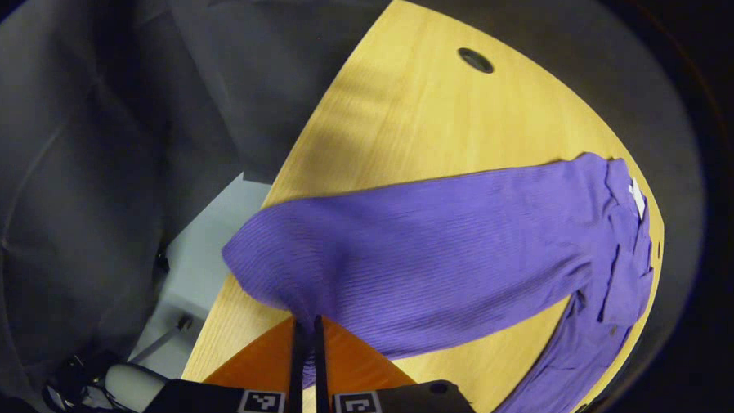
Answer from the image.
Find the real distance, not the image one, between the wooden table @ (423, 111) and the purple ribbed garment @ (440, 250). Roughly 14.2cm.
I want the one farther from the camera, the wooden table @ (423, 111) or the spot at pixel (468, 82). The spot at pixel (468, 82).
Depth estimate for the spot at pixel (519, 174), please. Roughly 23.3cm.
